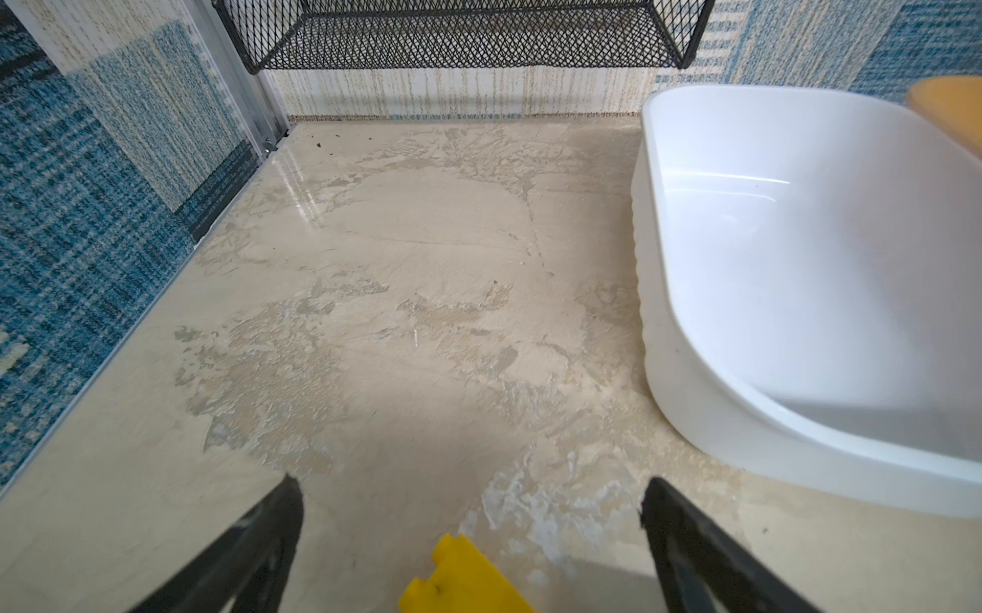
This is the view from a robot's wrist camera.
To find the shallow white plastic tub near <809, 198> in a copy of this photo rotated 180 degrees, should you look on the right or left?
Left.
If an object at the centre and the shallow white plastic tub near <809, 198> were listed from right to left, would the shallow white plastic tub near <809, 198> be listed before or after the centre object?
Before.
